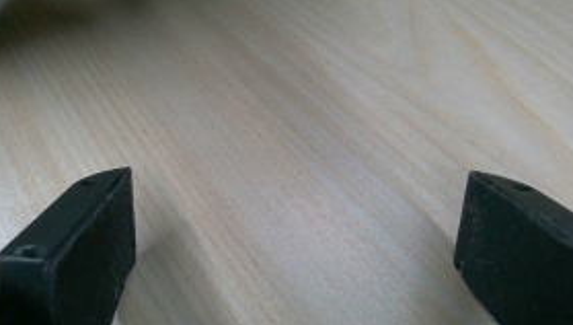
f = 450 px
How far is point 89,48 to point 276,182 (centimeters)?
approximately 7.3 cm

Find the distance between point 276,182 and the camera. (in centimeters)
approximately 11.4 cm

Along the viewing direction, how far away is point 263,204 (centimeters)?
approximately 11.1 cm

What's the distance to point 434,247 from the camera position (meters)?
approximately 0.108 m

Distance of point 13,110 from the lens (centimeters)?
approximately 12.0 cm

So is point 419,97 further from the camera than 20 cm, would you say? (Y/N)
N

